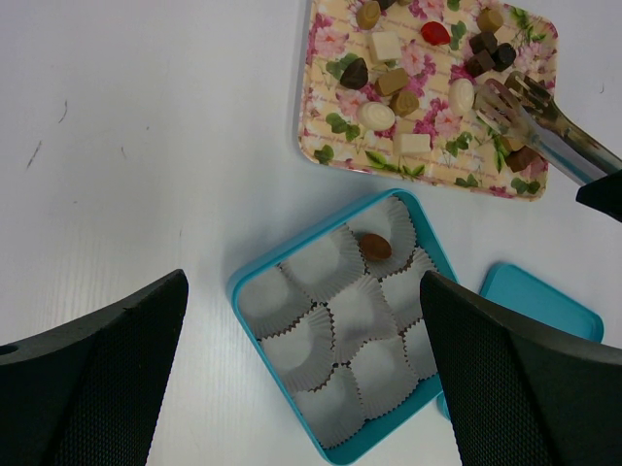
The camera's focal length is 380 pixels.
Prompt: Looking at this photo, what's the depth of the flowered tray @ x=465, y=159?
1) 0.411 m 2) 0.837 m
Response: 1) 0.411 m

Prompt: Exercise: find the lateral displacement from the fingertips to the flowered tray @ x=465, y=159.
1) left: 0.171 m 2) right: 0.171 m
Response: 2) right: 0.171 m

